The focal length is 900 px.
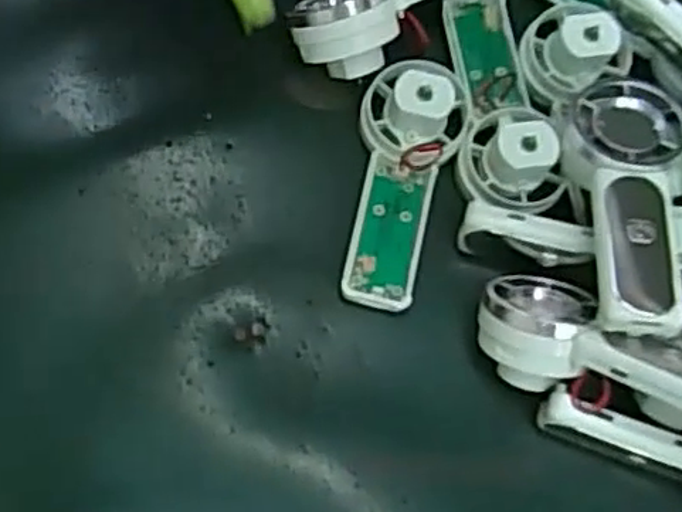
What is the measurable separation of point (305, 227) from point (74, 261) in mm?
86

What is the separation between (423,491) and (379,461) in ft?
0.057

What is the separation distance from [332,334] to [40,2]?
0.177 metres

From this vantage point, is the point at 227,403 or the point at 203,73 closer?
the point at 227,403

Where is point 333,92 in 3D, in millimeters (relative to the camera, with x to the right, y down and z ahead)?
(-3, -63, 346)

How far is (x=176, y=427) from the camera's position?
30.8cm

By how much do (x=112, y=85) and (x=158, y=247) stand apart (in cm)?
6.9

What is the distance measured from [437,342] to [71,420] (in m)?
0.132

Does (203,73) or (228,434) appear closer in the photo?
(228,434)

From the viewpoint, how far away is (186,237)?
1.082 feet

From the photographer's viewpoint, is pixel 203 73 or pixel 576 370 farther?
pixel 203 73

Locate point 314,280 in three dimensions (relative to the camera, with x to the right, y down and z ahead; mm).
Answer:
(-10, 9, 326)

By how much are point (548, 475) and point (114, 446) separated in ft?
0.487

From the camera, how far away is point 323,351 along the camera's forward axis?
32.3cm

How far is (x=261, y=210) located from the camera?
334 millimetres

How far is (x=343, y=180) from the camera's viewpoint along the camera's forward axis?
1.104 ft

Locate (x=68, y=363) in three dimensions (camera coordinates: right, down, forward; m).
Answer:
(-0.095, 0.038, 0.308)

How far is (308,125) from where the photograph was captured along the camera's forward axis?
0.343 m

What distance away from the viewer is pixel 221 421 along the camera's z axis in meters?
0.311

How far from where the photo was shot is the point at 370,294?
31.8 centimetres

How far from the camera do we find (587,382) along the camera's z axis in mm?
303
